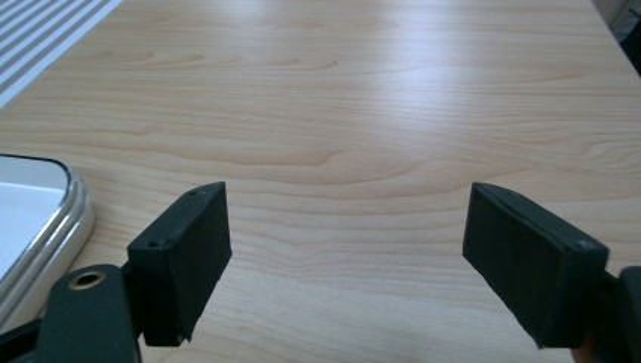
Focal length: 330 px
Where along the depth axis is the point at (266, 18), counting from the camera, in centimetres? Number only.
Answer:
31.7
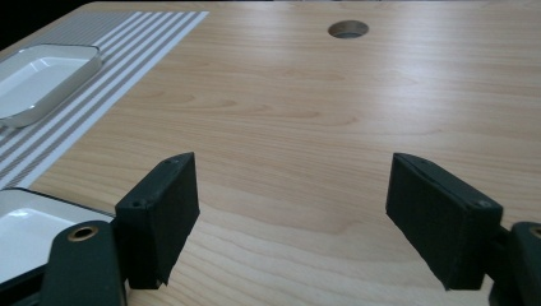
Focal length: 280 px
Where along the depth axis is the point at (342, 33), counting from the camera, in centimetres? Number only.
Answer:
34.2
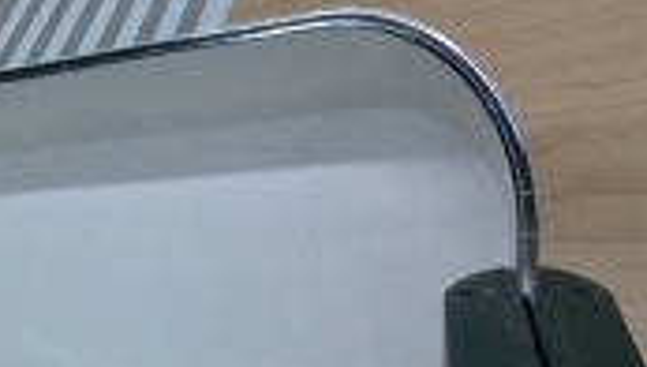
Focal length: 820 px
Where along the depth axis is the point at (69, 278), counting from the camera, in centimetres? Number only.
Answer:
17.6
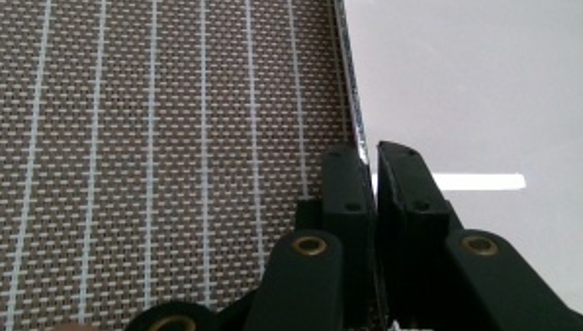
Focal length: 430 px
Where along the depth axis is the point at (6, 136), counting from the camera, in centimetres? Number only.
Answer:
10.3
